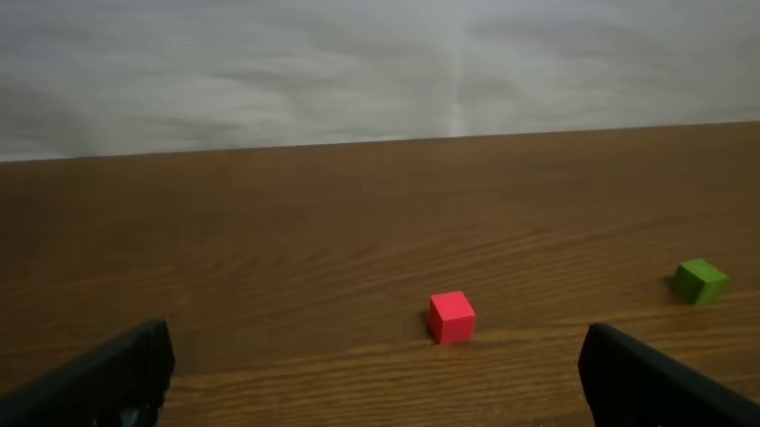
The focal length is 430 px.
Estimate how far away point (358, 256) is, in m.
0.412
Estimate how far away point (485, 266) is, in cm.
40.1
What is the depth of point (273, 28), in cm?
56.0
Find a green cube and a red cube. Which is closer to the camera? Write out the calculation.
Green cube: at (701, 280), depth ≈ 35.2 cm
Red cube: at (451, 311), depth ≈ 31.3 cm
Depths: 31.3 < 35.2
Closer: red cube
